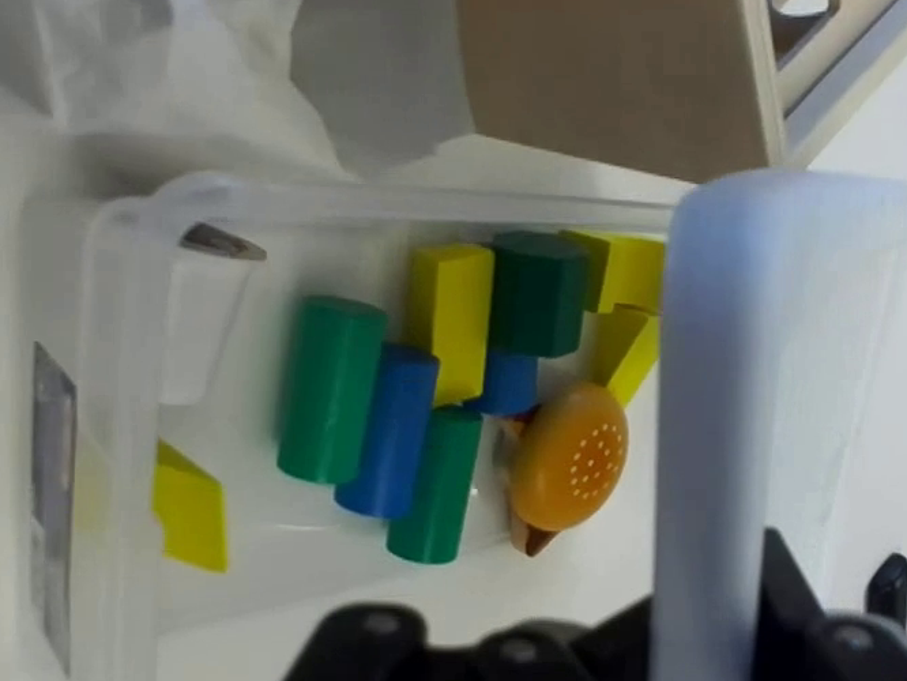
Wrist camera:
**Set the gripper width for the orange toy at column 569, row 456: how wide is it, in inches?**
Approximately 2.9in

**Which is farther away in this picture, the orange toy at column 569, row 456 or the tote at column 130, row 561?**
The orange toy

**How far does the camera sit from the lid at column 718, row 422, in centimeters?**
Approximately 13.1cm

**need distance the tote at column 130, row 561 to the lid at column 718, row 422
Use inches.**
Approximately 7.6in

